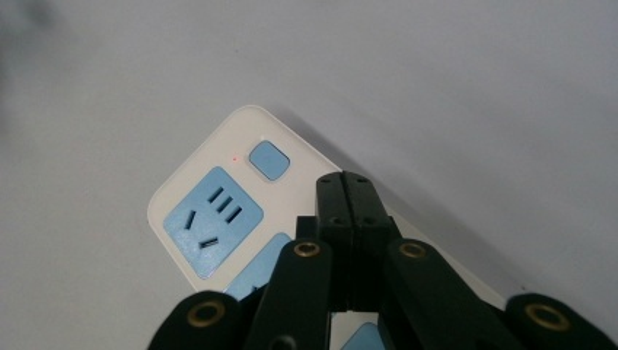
Operator: what is distance of the surface at (x=461, y=166) to the camera
Robot: Looks like 13.3 cm.
Operator: How far away from the viewer does the surface at (x=63, y=70) sit?
Robot: Its depth is about 24.4 cm.
Operator: What depth does the camera see the surface at (x=26, y=201) at?
Robot: 20.4 cm.
